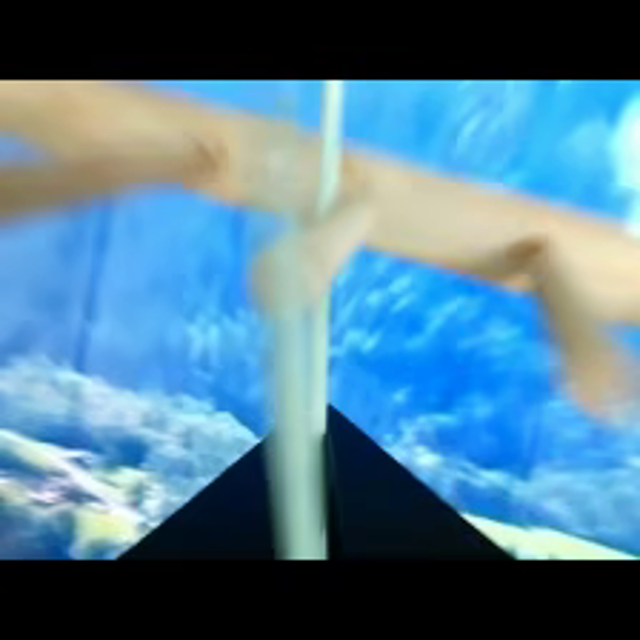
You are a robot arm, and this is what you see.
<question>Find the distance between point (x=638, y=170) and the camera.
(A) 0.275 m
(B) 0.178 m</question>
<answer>B</answer>
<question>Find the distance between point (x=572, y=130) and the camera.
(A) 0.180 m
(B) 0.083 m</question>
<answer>A</answer>
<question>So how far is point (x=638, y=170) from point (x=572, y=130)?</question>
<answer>0.020 m</answer>
